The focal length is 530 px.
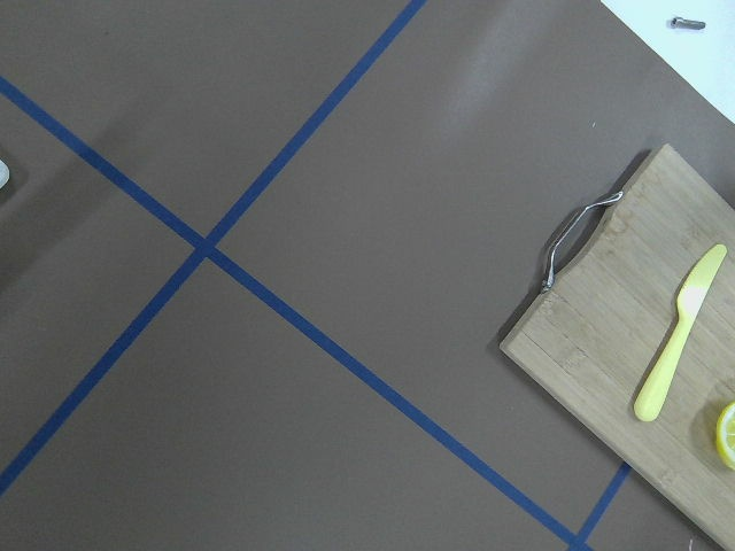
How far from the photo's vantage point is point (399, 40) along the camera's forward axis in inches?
17.86

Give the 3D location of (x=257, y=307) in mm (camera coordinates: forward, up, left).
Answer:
(422, -22, 87)

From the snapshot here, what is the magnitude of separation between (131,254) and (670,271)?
0.45 metres

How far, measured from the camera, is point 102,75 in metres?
0.41

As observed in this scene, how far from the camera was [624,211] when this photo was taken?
466mm

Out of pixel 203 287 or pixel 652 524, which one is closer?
pixel 203 287

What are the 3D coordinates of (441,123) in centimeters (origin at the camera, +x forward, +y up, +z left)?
(45.6, 13.3, -6.3)

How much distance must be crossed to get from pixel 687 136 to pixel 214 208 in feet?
1.42

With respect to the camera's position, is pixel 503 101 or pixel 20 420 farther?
pixel 503 101

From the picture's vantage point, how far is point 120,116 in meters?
0.41

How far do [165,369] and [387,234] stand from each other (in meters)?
0.20

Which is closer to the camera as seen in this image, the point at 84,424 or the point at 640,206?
the point at 84,424

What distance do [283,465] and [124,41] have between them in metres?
0.35

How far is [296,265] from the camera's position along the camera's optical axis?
1.408ft

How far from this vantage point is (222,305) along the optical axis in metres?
0.42

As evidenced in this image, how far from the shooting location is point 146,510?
0.40m

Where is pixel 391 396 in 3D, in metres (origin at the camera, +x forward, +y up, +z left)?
(0.437, -0.096, -0.019)

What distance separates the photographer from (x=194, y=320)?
413 millimetres

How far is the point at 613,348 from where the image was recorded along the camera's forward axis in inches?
18.03

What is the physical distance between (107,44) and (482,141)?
12.27 inches

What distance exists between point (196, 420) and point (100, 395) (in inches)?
2.87
